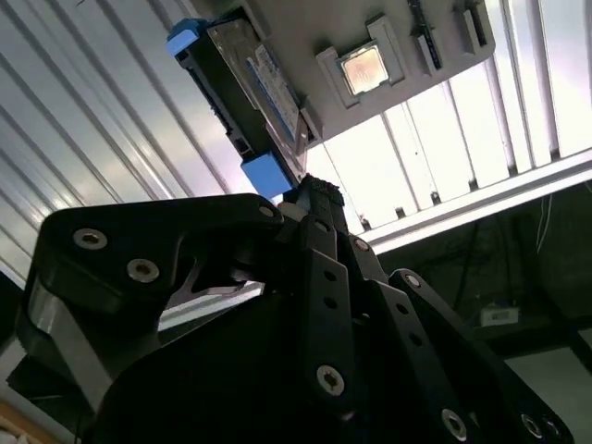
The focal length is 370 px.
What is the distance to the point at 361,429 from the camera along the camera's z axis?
0.208 feet

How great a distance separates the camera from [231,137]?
207 mm

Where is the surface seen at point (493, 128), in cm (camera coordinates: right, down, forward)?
(19.3, -8.9, 35.2)

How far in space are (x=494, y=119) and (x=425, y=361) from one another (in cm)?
34.0

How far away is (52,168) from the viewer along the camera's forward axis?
398mm

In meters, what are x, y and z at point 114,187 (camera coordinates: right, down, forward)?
(-0.201, -0.037, 0.408)

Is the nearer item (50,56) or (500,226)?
(50,56)

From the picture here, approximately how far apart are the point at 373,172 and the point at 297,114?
0.409 feet

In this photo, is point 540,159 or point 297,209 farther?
point 540,159

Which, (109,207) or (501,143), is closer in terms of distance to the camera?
(109,207)

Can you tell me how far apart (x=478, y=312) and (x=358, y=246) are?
1697mm

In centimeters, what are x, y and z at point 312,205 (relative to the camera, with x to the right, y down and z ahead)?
(0.7, -0.6, 14.1)

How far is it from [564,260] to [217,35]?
1684 mm

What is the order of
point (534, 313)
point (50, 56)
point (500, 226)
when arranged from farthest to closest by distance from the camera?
point (534, 313)
point (500, 226)
point (50, 56)

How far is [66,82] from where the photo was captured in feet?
1.143

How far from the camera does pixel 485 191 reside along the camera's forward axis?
1.266 ft

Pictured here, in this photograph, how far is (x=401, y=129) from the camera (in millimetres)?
358

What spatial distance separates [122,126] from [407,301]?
0.358m

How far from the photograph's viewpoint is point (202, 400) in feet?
0.193

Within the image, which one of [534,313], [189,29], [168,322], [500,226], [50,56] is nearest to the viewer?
[189,29]

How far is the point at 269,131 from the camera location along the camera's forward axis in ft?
0.675

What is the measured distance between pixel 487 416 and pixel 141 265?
0.083 meters

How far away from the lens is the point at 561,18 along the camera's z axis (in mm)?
301
